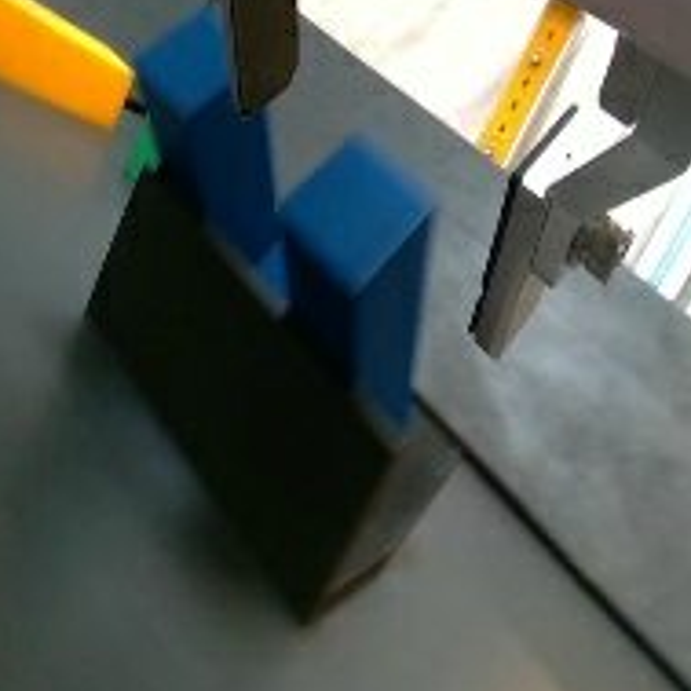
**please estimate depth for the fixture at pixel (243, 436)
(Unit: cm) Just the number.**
17.6

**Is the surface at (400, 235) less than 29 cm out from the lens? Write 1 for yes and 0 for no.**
1

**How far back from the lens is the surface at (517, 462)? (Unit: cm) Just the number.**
37.6

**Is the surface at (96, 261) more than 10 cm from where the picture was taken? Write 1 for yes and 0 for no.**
1

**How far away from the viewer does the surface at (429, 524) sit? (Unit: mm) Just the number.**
271

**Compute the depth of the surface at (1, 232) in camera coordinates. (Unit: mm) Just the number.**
212

